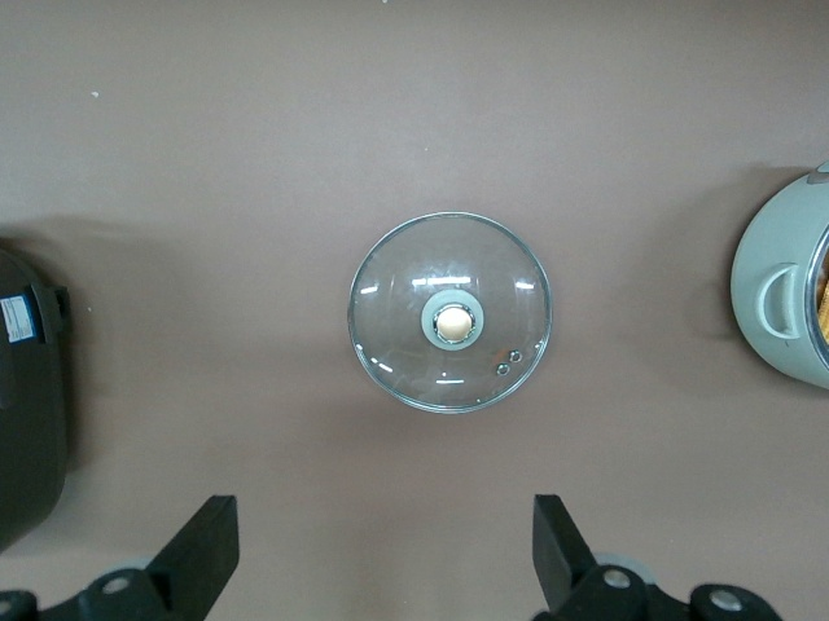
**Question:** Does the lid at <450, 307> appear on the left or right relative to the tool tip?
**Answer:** right

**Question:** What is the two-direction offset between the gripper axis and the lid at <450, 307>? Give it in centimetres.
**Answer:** right 4.4, up 3.8

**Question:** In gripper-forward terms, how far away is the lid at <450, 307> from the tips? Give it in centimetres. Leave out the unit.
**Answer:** 38.8

